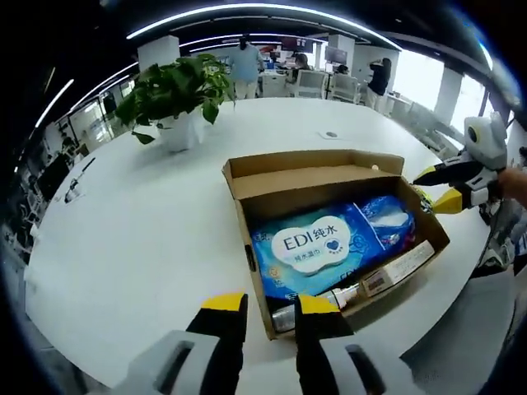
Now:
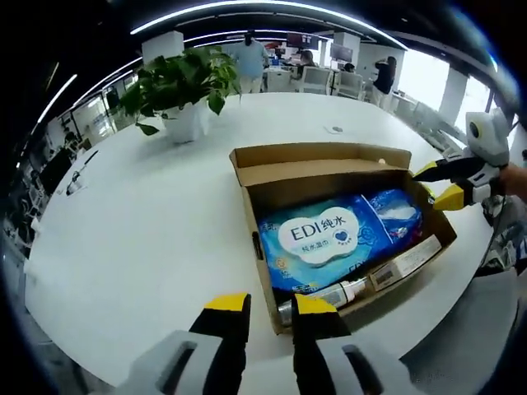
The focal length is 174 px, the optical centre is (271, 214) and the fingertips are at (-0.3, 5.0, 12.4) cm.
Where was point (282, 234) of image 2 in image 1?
[275, 244]
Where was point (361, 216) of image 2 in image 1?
[353, 224]
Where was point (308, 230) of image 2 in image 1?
[300, 239]
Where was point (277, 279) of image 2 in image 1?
[270, 288]
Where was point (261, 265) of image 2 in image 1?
[254, 275]
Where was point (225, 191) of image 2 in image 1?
[220, 199]
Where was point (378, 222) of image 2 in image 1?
[370, 230]
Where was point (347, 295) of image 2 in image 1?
[338, 301]
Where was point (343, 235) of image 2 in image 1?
[335, 244]
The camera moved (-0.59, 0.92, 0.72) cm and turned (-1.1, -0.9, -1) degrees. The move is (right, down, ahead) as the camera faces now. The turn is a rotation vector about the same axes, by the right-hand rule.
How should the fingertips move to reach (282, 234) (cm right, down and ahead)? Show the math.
Match in image 1: (275, 244)
Lens distortion: small
With the camera's turn undone = (275, 244) rotated by (1.1, 0.9, 1) degrees = (277, 241)
Disparity in y = 241 - 234 = 7 px, too small to triangulate
Depth ≈ 21.6 cm
Right of the camera = (x - centre x) × depth / focal length = (282 - 271) × 21.6 / 174 = 1.4 cm
Down from the camera = (y - centre y) × depth / focal length = (234 - 214) × 21.6 / 174 = 2.5 cm
Offset = (right, down, depth) - fingertips = (1.4, 2.5, 21.6) - (-0.3, 5.0, 12.4) = (1.7, -2.5, 9.2) cm
Between the fingers? no
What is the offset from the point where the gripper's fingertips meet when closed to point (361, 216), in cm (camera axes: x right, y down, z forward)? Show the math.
Match in image 1: (353, 224)
Lens distortion: small
With the camera's turn undone = (353, 224) rotated by (1.1, 0.9, 1) degrees = (356, 222)
Disparity in y = 222 - 216 = 6 px, too small to triangulate
Depth ≈ 22.4 cm
Right of the camera ≈ 12.9 cm
Down from the camera ≈ 0.2 cm
Offset = (right, down, depth) - fingertips = (12.9, 0.2, 22.4) - (-0.3, 5.0, 12.4) = (13.2, -4.8, 10.0) cm
Between the fingers? no
